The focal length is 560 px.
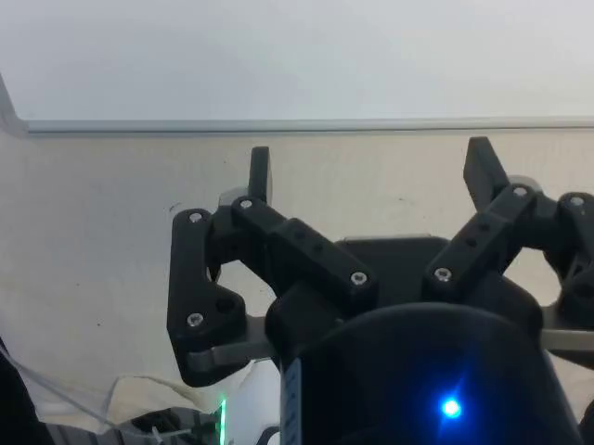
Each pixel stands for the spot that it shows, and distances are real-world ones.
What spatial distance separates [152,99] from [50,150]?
0.11m

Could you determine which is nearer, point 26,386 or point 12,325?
point 12,325

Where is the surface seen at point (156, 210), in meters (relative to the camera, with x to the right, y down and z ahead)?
(-0.139, -0.021, 0.550)

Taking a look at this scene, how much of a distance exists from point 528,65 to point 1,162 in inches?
17.90

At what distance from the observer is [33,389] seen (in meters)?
0.75

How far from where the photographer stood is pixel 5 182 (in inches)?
20.52

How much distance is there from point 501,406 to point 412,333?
21 mm

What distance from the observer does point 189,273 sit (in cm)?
15.3

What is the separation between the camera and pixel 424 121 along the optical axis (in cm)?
48.5

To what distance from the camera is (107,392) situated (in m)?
0.77

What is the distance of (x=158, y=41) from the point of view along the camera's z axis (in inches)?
16.87

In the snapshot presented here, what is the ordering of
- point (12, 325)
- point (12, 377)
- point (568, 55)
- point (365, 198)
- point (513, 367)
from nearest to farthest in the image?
point (513, 367) → point (568, 55) → point (365, 198) → point (12, 325) → point (12, 377)

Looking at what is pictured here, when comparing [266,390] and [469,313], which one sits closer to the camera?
[469,313]

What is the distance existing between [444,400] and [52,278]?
0.59m

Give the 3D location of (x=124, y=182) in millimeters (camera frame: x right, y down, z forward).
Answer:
(-161, -47, 524)

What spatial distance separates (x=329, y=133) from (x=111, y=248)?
260 mm

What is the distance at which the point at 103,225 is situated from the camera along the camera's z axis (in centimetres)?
56.2

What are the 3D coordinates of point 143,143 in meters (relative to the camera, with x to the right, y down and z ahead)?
(-0.136, -0.078, 0.494)

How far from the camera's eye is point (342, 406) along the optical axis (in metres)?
0.11

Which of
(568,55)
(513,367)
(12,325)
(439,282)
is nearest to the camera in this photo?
(513,367)

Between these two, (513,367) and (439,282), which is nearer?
(513,367)

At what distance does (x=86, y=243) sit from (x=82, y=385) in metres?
0.27

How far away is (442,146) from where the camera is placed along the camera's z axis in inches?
19.85
